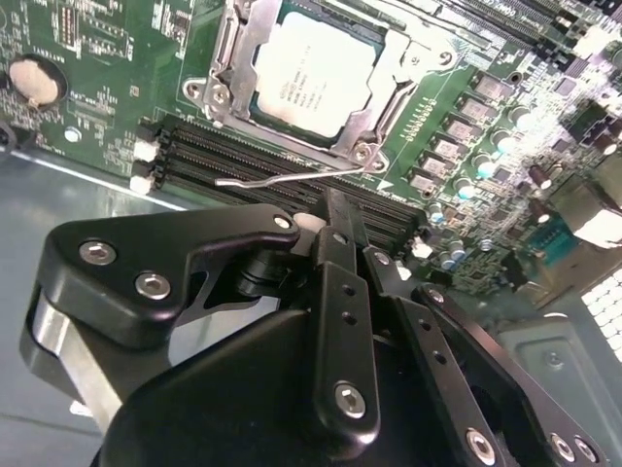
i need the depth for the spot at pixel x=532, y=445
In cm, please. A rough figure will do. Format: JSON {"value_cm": 8}
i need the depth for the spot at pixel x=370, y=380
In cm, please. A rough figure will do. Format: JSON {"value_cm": 7}
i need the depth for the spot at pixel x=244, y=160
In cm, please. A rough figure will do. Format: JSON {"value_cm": 19}
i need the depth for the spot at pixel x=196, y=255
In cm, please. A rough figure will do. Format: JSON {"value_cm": 8}
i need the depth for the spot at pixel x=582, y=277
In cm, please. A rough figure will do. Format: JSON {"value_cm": 20}
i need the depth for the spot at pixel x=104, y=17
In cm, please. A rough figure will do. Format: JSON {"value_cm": 16}
